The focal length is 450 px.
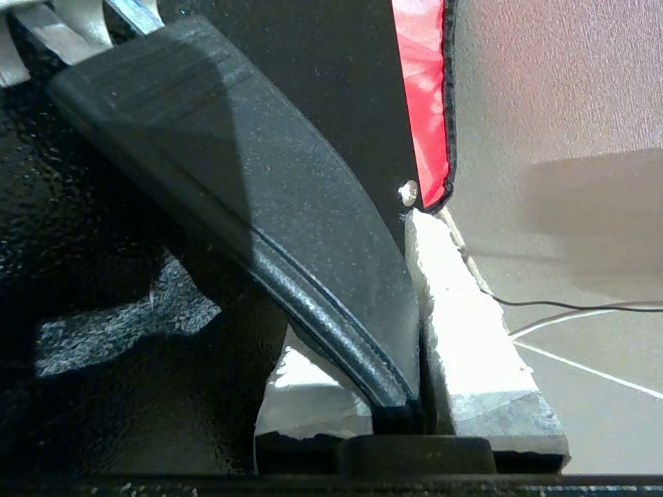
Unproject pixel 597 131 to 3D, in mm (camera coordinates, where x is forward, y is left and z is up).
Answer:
(304, -185, 82)

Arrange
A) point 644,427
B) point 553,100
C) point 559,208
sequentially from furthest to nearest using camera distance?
point 644,427 → point 559,208 → point 553,100

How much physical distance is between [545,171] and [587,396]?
15.45 inches

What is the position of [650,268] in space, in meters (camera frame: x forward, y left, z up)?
(0.372, -0.273, -0.017)

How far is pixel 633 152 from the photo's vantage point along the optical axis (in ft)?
0.984

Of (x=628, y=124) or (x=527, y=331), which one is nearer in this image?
(x=628, y=124)

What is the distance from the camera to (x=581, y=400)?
593mm

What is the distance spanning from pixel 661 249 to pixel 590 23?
198 mm

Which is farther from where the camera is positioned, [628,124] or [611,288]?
[611,288]

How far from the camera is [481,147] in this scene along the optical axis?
0.380 m

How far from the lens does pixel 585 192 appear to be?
13.83 inches

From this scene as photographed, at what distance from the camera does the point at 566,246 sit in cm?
41.4

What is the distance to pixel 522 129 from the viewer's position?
1.121 ft

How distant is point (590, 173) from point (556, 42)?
0.110 m

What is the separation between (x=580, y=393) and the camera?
23.52 inches

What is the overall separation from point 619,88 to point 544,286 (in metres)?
0.262

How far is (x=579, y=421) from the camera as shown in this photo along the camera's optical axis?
0.584 meters

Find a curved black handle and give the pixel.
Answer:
(287, 207)
